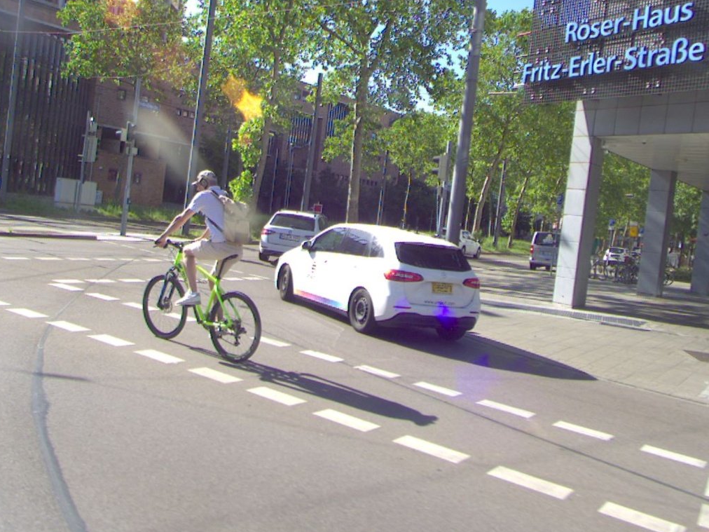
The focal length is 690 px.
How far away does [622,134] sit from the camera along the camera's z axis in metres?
15.6

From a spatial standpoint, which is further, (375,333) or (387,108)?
(387,108)

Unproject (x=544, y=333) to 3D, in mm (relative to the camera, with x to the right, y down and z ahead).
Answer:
(3379, 1156, 12631)

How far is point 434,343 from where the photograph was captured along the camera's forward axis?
1041cm

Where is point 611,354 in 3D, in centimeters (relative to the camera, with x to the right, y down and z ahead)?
(405, 133, 1130)

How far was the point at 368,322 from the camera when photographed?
9901 mm

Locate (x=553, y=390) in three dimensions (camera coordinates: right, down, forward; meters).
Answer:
(2.28, 1.37, 8.18)

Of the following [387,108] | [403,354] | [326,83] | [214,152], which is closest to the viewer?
[403,354]

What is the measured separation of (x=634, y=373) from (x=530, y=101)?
7963mm

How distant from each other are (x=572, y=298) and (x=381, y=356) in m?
9.12

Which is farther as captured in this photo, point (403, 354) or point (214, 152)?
point (214, 152)

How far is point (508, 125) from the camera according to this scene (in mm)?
47677

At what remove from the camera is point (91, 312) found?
8444 millimetres

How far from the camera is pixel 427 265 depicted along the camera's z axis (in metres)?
9.69

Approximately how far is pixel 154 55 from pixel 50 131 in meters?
20.1

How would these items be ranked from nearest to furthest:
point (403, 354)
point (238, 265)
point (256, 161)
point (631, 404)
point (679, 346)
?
point (238, 265) < point (631, 404) < point (403, 354) < point (679, 346) < point (256, 161)

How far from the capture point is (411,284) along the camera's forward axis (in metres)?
9.39

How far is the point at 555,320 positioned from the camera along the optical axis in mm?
14362

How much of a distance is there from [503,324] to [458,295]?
3.67m

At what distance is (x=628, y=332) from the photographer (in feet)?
44.8

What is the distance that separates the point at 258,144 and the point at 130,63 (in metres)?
15.9

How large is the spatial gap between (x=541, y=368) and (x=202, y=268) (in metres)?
5.21

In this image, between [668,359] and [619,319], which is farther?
[619,319]
